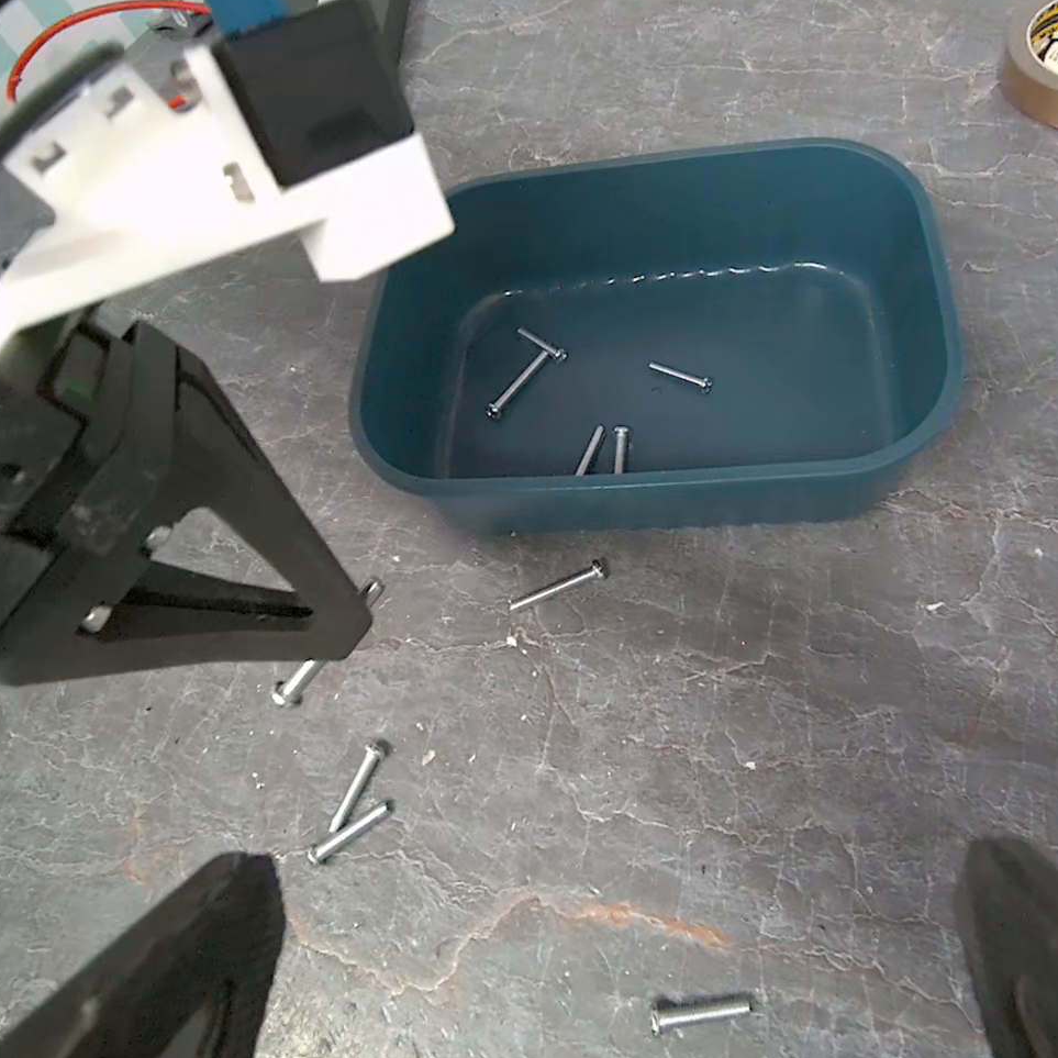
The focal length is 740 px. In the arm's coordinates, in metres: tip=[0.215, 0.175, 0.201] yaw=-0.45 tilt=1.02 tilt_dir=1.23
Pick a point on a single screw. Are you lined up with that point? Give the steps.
Single screw: pixel (702, 1011)
Going straight down, the gripper lands at: (710, 950)
Gap right in the image: about -0.003 m
Gap up in the image: about -0.016 m
Image right, in the arm's axes = (cos(yaw), sin(yaw)) = (cos(-0.45), sin(-0.45)) = (0.900, -0.435)
Image up, in the arm's axes = (-sin(yaw), cos(yaw)) = (0.435, 0.900)
Move = gap right * image right + gap up * image up = -0.003 * (0.900, -0.435) + (-0.016) * (0.435, 0.900) = (-0.010, -0.013) m
New position = tip + move = (0.215, 0.175) + (-0.010, -0.013) = (0.205, 0.162) m
Distance to move = sqrt((-0.010)^2 + (-0.013)^2) = 0.016 m
Lined up (within 0.02 m)? 0.016 < 0.02, so yes
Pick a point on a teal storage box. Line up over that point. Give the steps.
Teal storage box: pixel (938, 308)
Going straight down, the gripper lands at: (710, 950)
Gap right in the image: about 0.103 m
Gap up in the image: about 0.201 m
Image right, in the arm's axes = (cos(yaw), sin(yaw)) = (cos(-0.45), sin(-0.45)) = (0.900, -0.435)
Image up, in the arm's axes = (-sin(yaw), cos(yaw)) = (0.435, 0.900)
Move = gap right * image right + gap up * image up = 0.103 * (0.900, -0.435) + 0.201 * (0.435, 0.900) = (0.180, 0.136) m
New position = tip + move = (0.215, 0.175) + (0.180, 0.136) = (0.395, 0.311) m
Distance to move = sqrt(0.180^2 + 0.136^2) = 0.226 m
Lined up before the move (within 0.02 m)? 0.226 >= 0.02, so no
